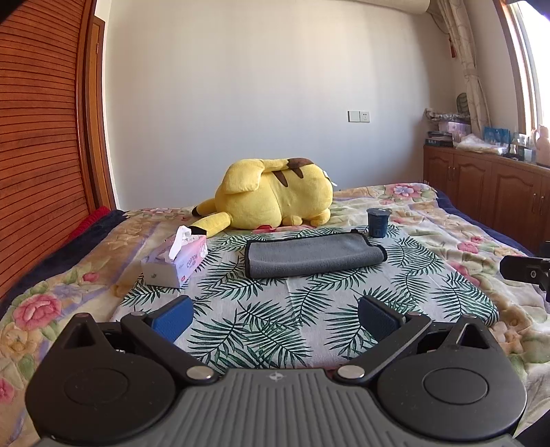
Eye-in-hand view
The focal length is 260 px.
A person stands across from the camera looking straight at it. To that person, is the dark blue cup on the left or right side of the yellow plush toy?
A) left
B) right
A)
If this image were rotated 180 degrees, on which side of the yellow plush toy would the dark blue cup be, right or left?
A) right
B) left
B)
